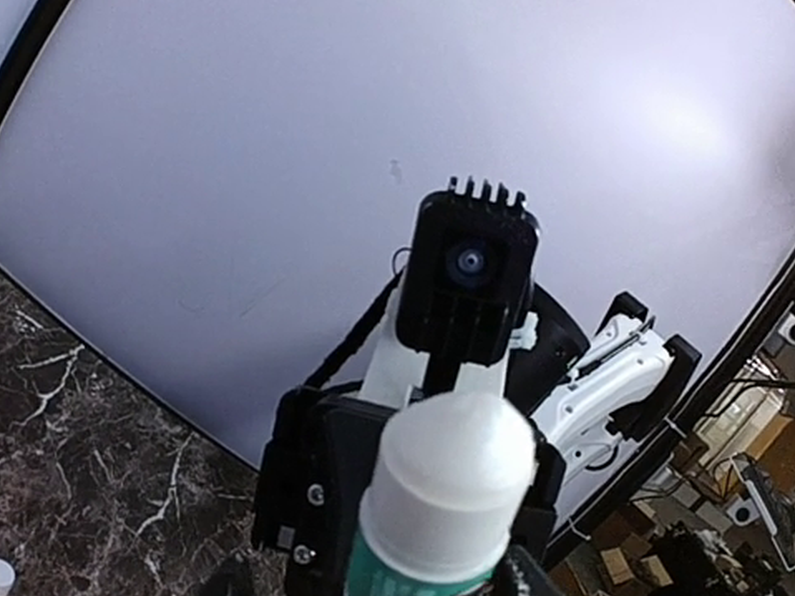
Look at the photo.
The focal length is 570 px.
how much do i slide the jaws over and up or down so they're lined up on the glue stick at [455, 459]
right: 0.9 centimetres, then up: 3.7 centimetres
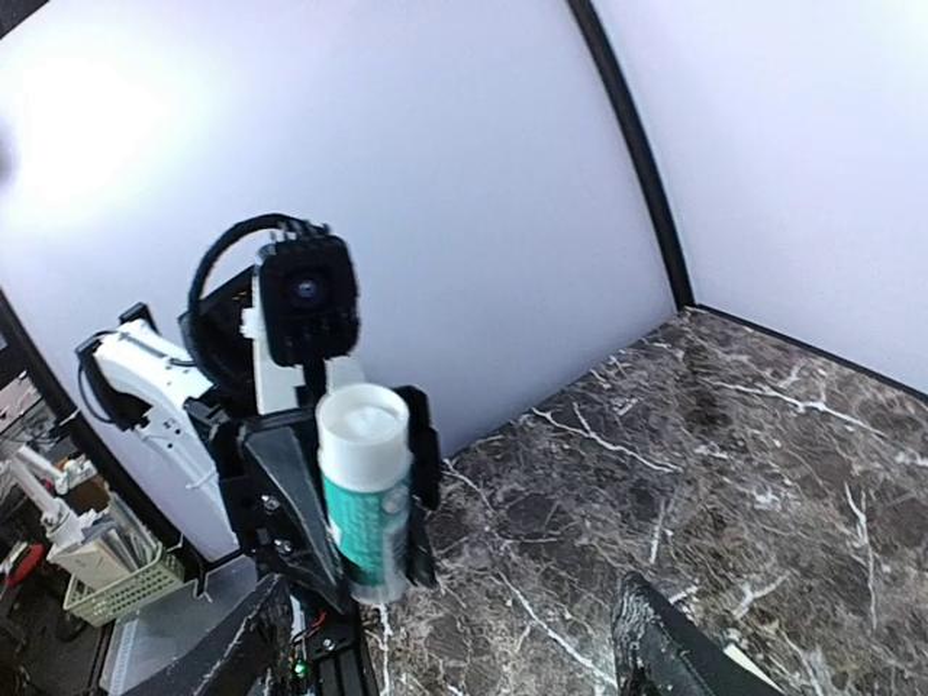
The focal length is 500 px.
how much do i slide the jaws over and up or down so they're lined up on the glue stick at [363, 419]
left: 2.1 centimetres, then up: 2.2 centimetres
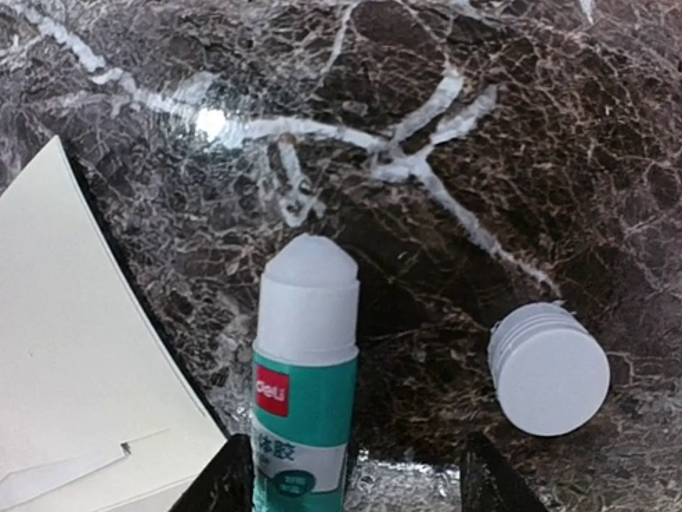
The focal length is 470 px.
how much do i slide the jaws over and up or down so they're lined up on the teal glue stick at [305, 345]
left: 1.0 centimetres, then up: 2.4 centimetres
